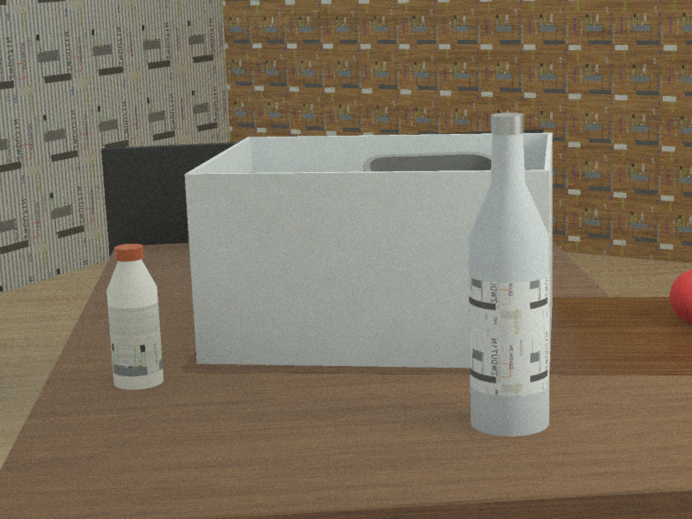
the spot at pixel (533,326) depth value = 1.23 metres.
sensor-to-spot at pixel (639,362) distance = 1.45 metres.
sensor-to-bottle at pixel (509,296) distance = 1.21 metres.
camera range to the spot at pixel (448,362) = 1.46 metres.
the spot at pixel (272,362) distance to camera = 1.49 metres.
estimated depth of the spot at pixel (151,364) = 1.42 metres.
